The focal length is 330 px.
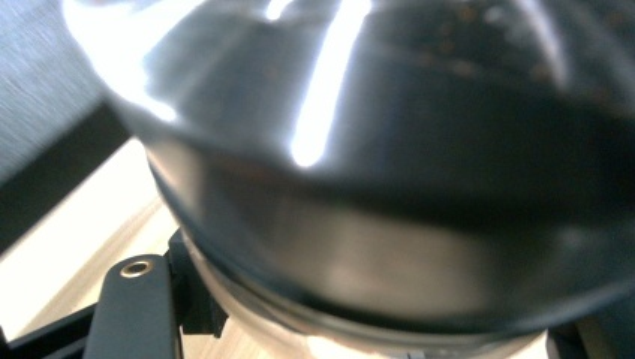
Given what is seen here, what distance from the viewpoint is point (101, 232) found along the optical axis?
0.995 feet

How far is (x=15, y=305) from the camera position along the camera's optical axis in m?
0.265

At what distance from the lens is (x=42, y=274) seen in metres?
0.280

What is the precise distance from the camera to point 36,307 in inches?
10.41

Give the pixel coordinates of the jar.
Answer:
(390, 171)

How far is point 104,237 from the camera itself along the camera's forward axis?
301 millimetres

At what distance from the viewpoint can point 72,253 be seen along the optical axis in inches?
11.46

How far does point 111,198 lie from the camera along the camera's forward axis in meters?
0.326

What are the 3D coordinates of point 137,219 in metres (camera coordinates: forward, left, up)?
(0.311, 0.174, -0.038)

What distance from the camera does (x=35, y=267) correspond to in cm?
28.4
